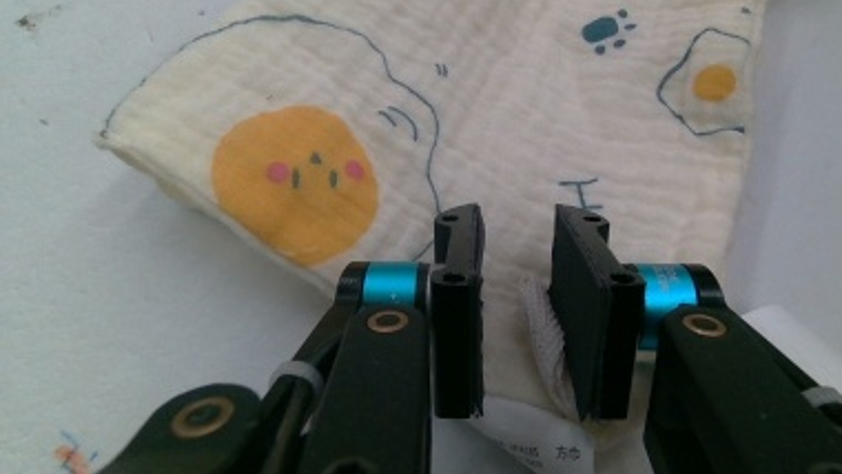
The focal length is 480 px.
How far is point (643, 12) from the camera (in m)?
0.147
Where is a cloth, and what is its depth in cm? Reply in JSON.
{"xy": [406, 87], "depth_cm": 12.9}
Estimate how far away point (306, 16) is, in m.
0.126
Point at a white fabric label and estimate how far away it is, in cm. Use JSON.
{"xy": [546, 439], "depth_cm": 8.3}
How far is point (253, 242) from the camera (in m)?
0.103
